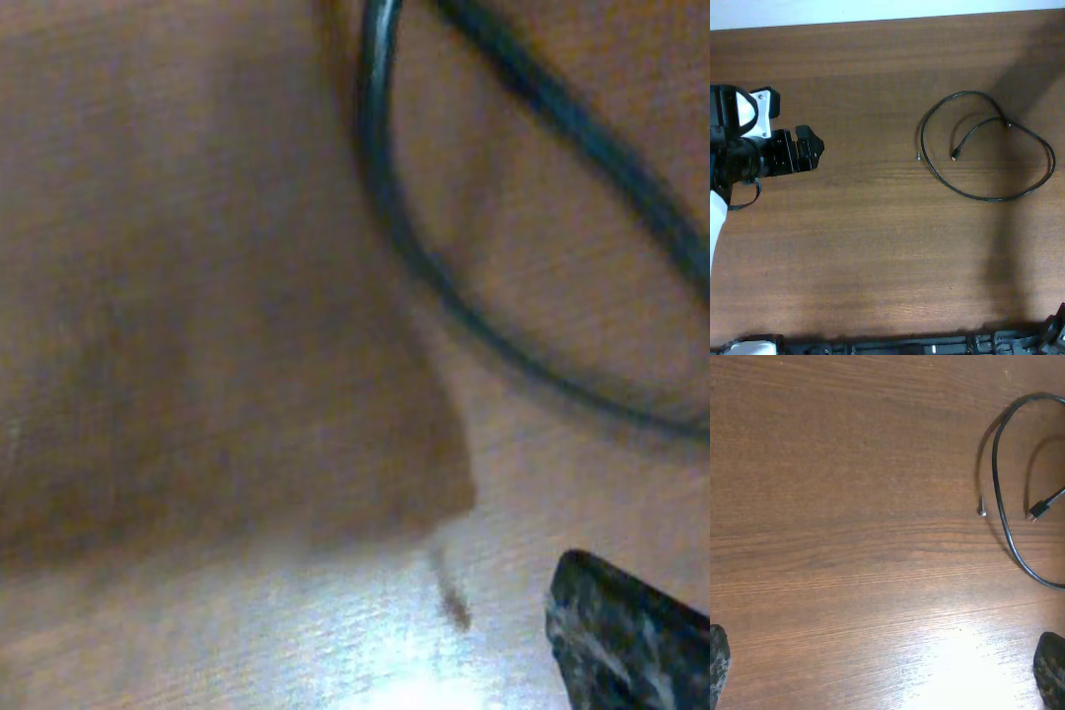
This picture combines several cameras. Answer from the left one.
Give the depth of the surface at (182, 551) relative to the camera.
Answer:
10.0 centimeters
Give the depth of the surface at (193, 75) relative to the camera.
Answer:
9.7 centimeters
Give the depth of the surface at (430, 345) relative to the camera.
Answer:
11.1 centimeters
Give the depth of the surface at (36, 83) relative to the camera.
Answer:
9.1 centimeters
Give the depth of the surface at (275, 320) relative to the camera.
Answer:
10.3 centimeters
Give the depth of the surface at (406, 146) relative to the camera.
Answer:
10.8 centimeters
